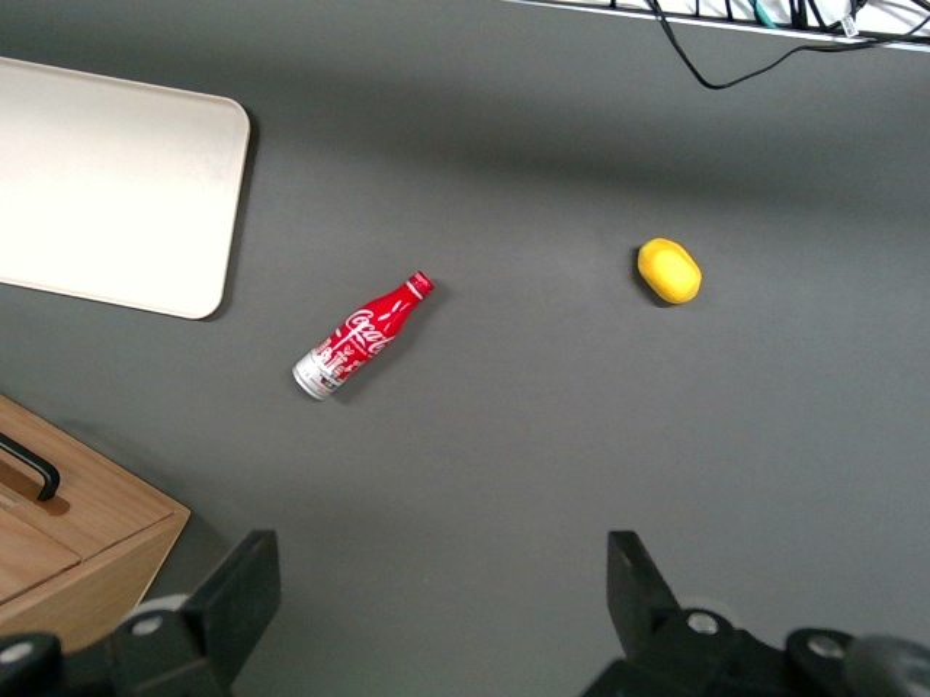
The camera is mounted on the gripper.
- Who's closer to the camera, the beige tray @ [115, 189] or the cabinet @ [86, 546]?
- The cabinet
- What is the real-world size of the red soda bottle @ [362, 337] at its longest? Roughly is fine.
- About 19 centimeters
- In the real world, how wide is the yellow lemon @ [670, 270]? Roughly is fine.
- About 9 centimeters
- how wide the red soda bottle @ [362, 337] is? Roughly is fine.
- About 5 centimeters
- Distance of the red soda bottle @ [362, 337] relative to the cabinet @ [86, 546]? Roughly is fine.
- About 35 centimeters
